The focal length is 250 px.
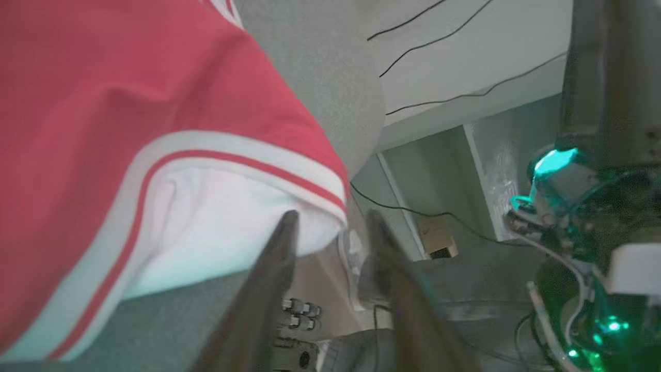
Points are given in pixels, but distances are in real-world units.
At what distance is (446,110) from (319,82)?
1.703ft

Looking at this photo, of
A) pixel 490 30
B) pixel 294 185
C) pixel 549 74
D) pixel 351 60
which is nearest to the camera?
pixel 294 185

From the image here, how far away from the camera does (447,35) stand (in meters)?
0.681

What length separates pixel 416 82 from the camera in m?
0.772

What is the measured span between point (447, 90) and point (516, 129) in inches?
8.82

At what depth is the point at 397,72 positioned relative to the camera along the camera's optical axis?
77.5 centimetres

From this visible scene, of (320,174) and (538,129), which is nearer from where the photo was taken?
(320,174)

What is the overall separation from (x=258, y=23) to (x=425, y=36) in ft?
2.290

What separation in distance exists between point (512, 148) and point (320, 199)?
2.755 ft

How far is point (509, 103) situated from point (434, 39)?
0.301 m

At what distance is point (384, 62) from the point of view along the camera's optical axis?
0.774 meters

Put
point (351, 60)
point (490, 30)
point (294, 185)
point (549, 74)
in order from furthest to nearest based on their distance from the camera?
point (490, 30)
point (549, 74)
point (351, 60)
point (294, 185)

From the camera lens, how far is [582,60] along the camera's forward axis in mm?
119

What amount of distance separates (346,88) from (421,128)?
43.9 cm

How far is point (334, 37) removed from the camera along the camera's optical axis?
273 millimetres

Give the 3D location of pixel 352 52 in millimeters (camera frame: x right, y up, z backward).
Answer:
(27, 180, -310)

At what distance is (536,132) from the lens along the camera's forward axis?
0.710 m

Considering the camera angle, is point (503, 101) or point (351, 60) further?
point (503, 101)

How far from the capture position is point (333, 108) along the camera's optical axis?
0.249 m

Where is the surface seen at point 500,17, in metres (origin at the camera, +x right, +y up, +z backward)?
(0.433, 0.461, -0.619)

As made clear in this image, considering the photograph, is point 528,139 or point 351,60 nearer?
point 351,60

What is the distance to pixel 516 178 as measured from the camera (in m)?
0.771

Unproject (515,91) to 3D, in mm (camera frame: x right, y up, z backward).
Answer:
(411, 237, -548)
